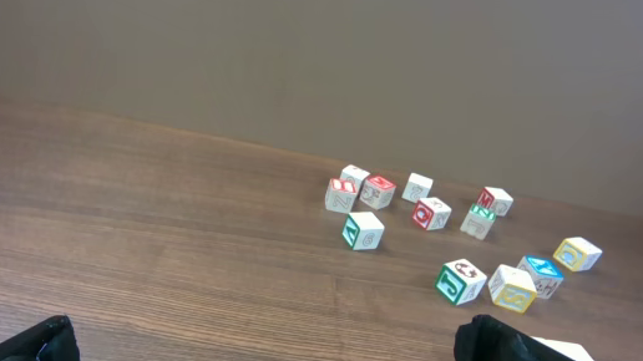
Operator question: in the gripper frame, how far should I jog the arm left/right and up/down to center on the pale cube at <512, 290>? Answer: 22.8cm to the right / 18.1cm down
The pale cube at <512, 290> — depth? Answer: 38.5cm
